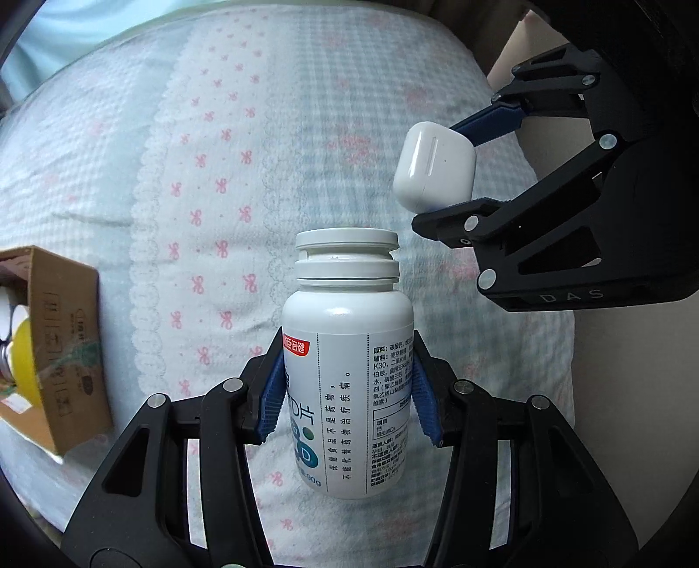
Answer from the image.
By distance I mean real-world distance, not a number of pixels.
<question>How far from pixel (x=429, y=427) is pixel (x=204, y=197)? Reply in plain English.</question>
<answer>Looks like 24.5 cm.</answer>
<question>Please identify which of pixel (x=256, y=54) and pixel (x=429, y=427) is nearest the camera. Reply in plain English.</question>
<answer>It looks like pixel (x=429, y=427) is nearer.</answer>
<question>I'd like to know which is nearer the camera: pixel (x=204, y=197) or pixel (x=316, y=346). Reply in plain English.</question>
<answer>Pixel (x=316, y=346), it seems.</answer>
